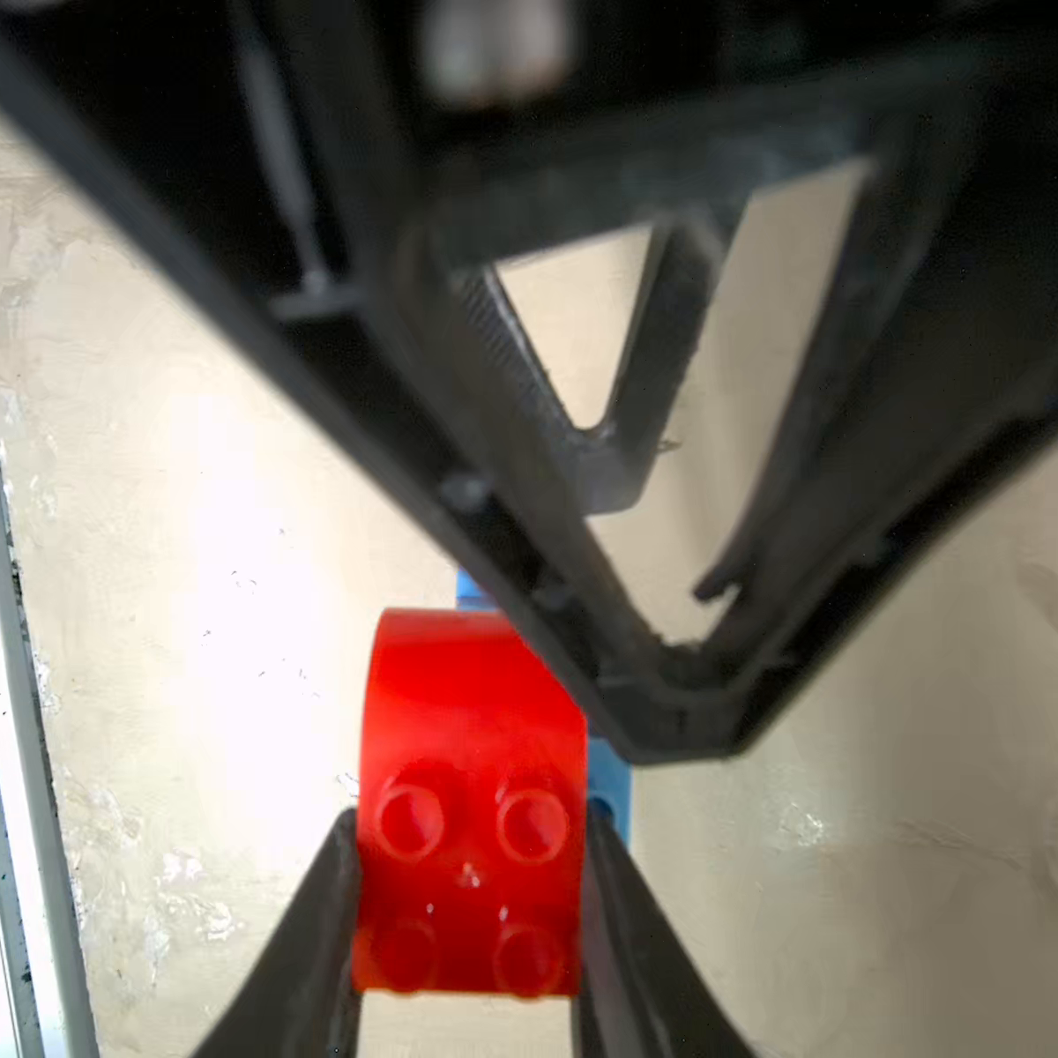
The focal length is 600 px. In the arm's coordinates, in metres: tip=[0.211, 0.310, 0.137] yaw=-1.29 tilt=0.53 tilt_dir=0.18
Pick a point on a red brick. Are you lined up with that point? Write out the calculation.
Red brick: at (459, 714)
Going straight down, the gripper lands at: (475, 863)
Error right in the picture: about -0.003 m
Error up in the picture: about 0.026 m
Picture right, in the arm's axes = (cos(yaw), sin(yaw)) = (cos(-1.29), sin(-1.29)) = (0.277, -0.961)
Picture up, in the arm's axes = (-sin(yaw), cos(yaw)) = (0.961, 0.277)
Move = error right * picture right + error up * picture up = -0.003 * (0.277, -0.961) + 0.026 * (0.961, 0.277) = (0.024, 0.010) m
Goal = tip + move = (0.211, 0.310) + (0.024, 0.010) = (0.235, 0.320) m
Distance to move = sqrt(0.024^2 + 0.010^2) = 0.026 m
Lined up (within 0.02 m)? 0.026 >= 0.02, so no
